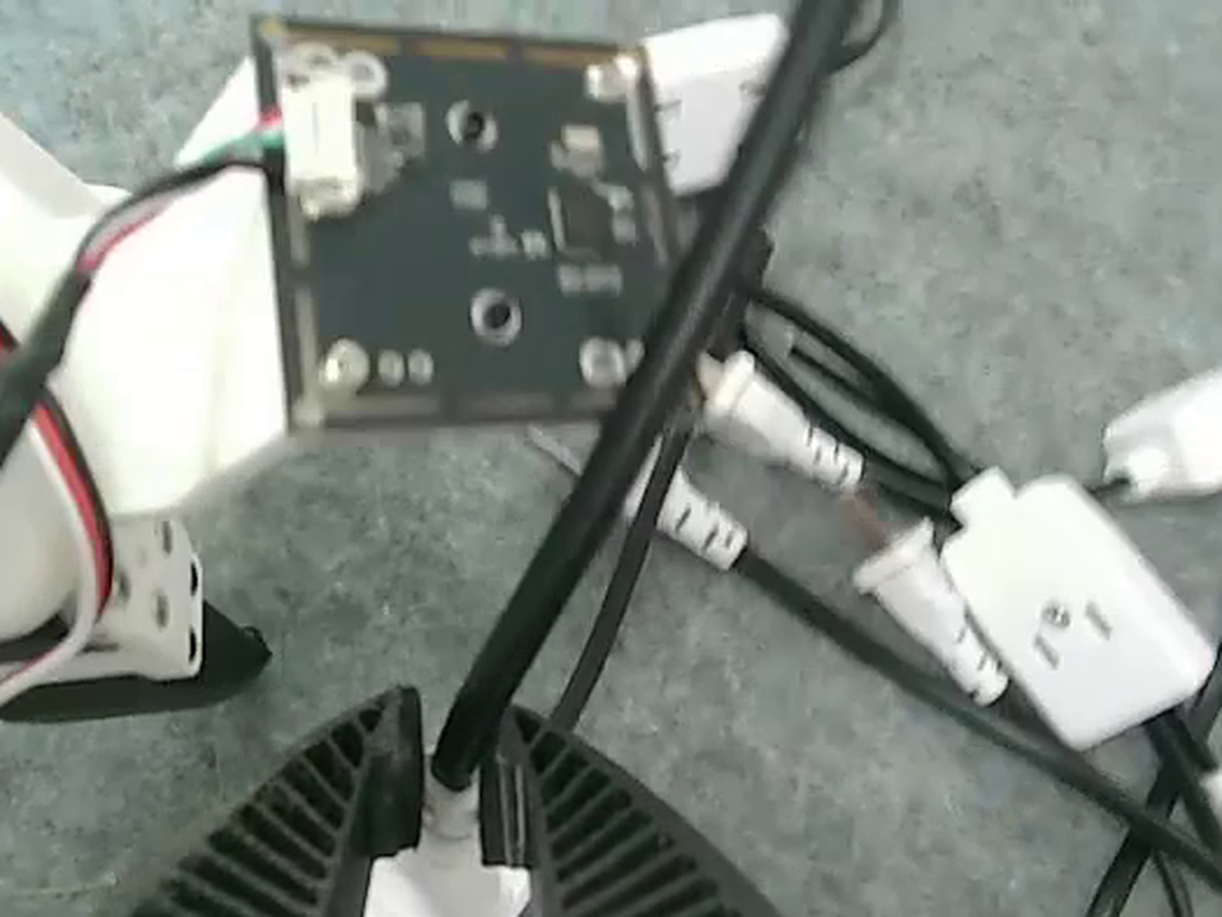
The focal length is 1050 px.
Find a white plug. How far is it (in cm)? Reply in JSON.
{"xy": [1076, 615], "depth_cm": 20.8}
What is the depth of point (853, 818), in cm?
21.7
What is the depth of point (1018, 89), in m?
0.27
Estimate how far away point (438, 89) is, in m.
0.10
